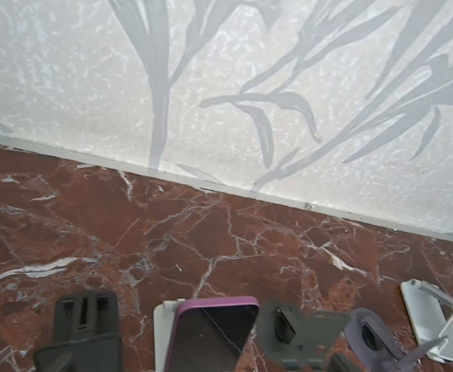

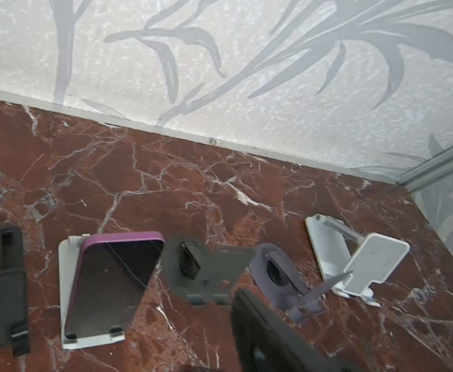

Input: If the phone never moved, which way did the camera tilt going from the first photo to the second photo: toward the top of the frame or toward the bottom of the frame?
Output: toward the bottom of the frame
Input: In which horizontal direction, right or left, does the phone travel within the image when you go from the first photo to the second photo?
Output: left
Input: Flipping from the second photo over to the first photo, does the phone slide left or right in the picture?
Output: right
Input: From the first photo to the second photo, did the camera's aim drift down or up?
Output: down
